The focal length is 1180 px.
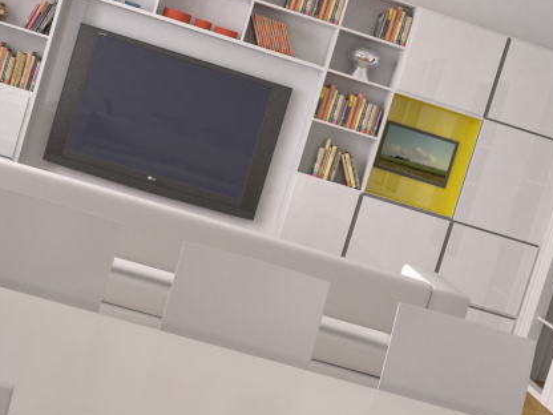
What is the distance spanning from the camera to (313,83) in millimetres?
9226

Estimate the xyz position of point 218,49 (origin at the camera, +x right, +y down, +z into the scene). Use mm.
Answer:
(-438, -1208, 9152)

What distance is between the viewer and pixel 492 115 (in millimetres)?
9031

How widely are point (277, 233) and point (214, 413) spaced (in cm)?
648

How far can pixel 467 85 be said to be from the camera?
9.00 m

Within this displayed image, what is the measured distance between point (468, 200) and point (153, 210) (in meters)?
4.44

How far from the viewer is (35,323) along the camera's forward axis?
2905 millimetres

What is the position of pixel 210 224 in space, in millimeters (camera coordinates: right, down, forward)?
(-283, 73, 5156)

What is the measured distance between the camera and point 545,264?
889 centimetres

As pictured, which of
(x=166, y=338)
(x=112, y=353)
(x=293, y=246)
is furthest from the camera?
(x=293, y=246)

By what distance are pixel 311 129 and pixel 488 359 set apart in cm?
564

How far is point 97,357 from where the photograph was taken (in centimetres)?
275

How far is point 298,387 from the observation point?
304 centimetres

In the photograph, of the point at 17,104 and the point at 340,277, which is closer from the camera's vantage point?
the point at 340,277

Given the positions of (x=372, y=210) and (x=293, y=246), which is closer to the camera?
(x=293, y=246)

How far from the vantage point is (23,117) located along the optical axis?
882 centimetres

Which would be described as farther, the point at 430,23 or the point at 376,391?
the point at 430,23

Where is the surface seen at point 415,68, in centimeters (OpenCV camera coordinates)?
(106, -106, 896)

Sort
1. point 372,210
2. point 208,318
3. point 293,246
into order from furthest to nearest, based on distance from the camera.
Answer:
point 372,210
point 293,246
point 208,318

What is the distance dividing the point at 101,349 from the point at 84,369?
23 cm

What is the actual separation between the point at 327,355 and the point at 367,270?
0.42m

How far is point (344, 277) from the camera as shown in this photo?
205 inches

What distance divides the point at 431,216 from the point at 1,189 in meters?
5.82
